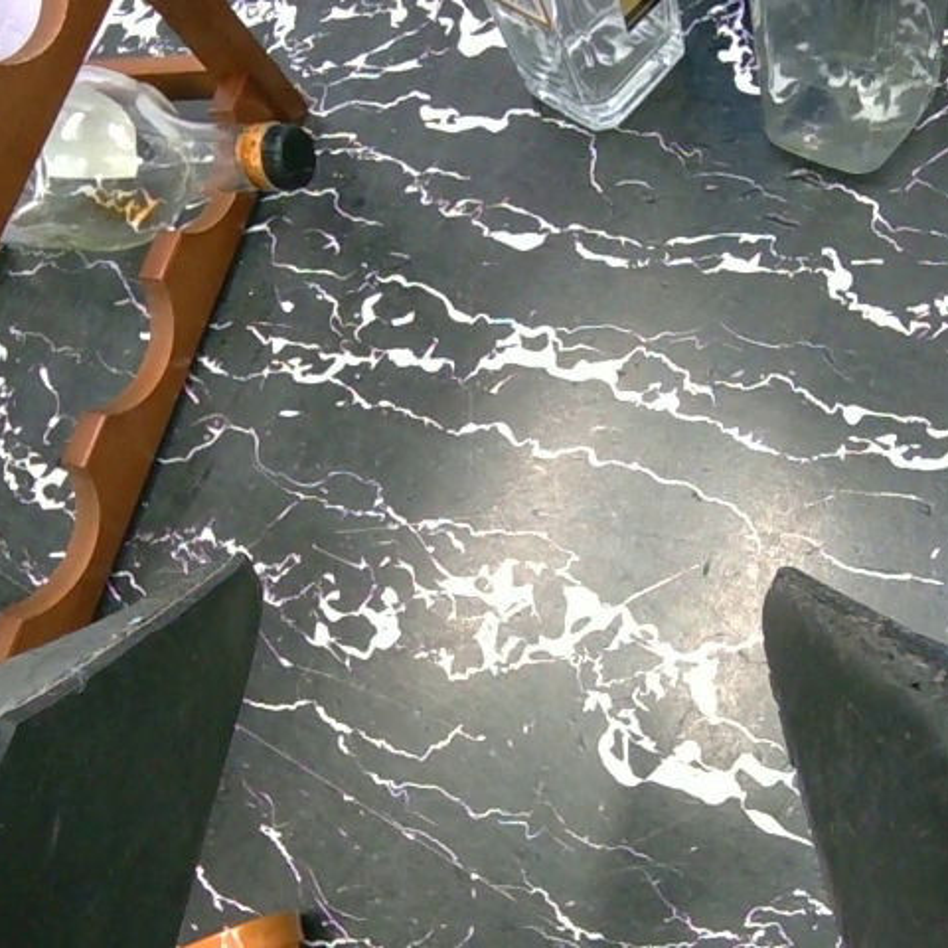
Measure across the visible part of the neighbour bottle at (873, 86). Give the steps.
Physical size ≈ 6.9 cm
Edge pixels: (761, 86), (935, 86)
Apparent size = 935 - 761 = 174 px
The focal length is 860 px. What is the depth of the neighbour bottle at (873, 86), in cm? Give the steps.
Distance from the camera = focal length * physical size / apparent size = 860 * 6.9 / 174 = 34.1 cm
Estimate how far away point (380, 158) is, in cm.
43.4
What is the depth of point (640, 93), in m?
0.387
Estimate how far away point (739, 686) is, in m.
0.295
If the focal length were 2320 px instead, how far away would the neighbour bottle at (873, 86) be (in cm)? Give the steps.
Distance from the camera = focal length * physical size / apparent size = 2320 * 6.9 / 174 = 92.0 cm
